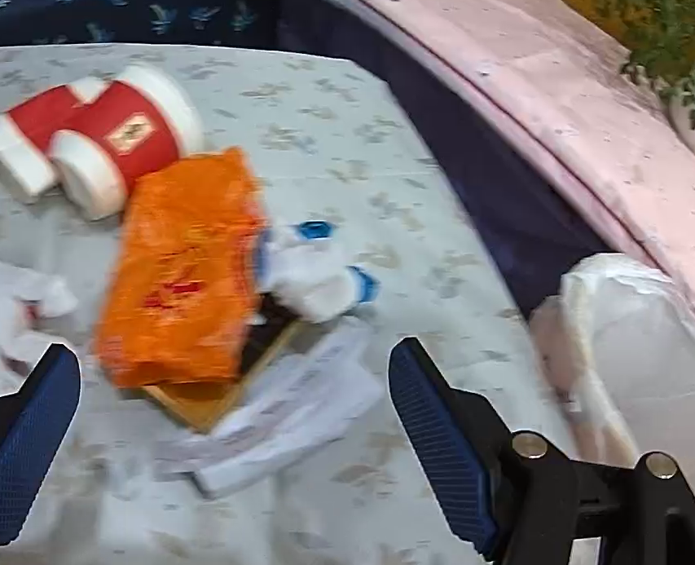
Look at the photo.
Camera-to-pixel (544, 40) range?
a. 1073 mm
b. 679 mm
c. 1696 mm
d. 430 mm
b
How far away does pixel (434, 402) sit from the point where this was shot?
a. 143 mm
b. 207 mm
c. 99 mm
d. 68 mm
c
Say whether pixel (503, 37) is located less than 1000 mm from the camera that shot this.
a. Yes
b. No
a
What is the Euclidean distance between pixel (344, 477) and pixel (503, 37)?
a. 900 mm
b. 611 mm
b
